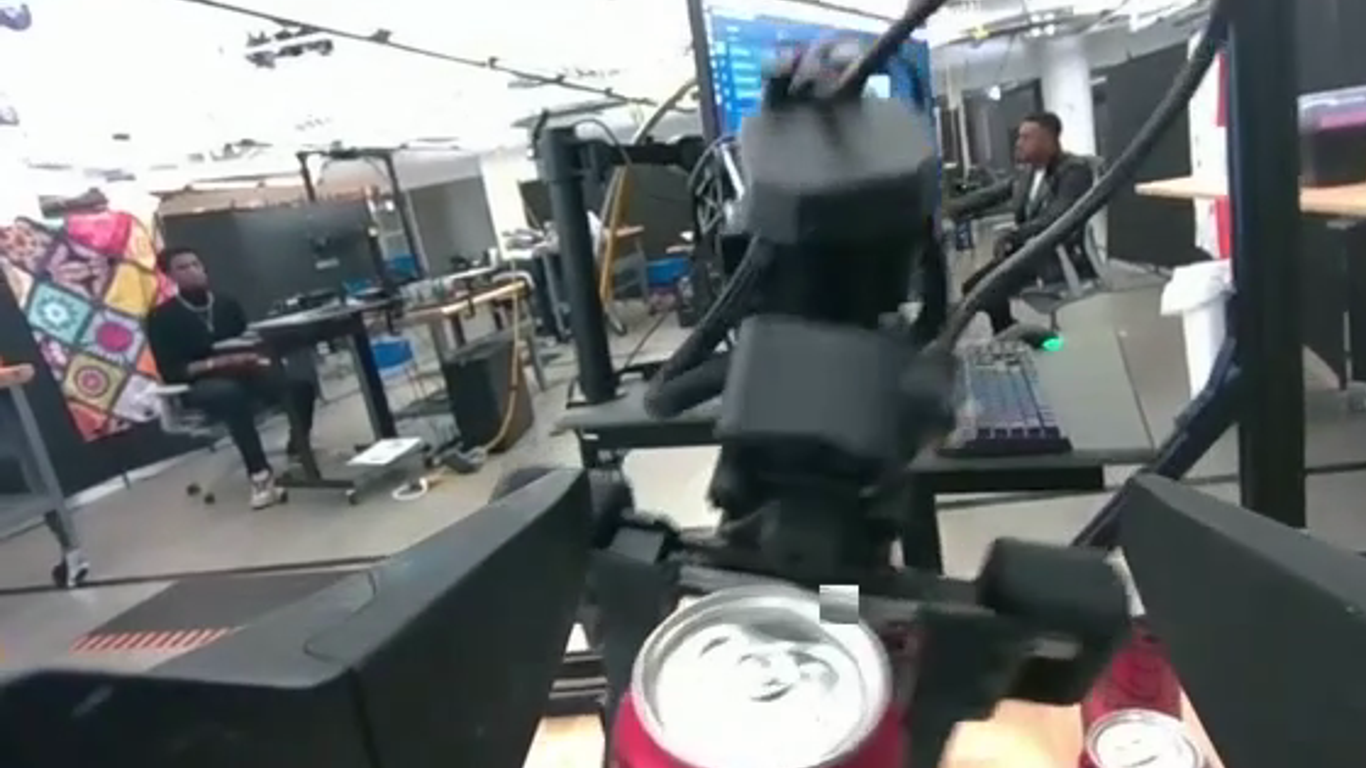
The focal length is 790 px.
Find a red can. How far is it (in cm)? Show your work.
Location: (757, 713)
Edge pixels: (628, 692), (891, 692)
Size in pixels = 891 − 628 = 263 px
Real size ≈ 5.6 cm
Depth = focal length × real size ÷ size in pixels = 790 × 5.6 ÷ 263 = 16.8 cm
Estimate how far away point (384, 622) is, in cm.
6.4
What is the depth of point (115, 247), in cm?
442.9
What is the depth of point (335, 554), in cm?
322.5
